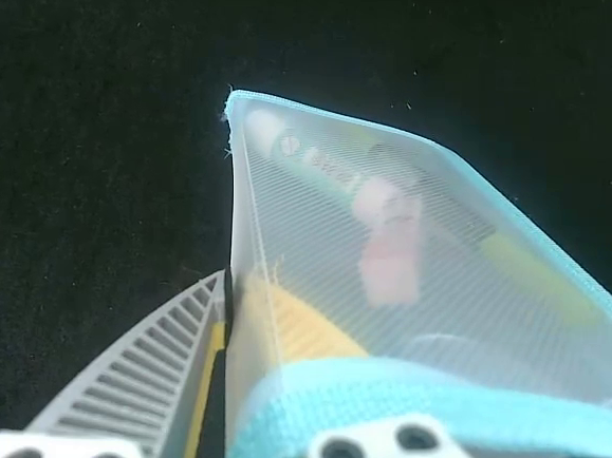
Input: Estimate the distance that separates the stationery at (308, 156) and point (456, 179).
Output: 0.078 m
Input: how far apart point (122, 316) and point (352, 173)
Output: 0.144 m
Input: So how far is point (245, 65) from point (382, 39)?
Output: 0.079 m
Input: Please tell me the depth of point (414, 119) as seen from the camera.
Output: 0.272 m
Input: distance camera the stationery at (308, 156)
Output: 0.236 m
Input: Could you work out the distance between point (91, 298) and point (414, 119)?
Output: 0.203 m
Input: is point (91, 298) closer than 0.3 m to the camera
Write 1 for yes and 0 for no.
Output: 1
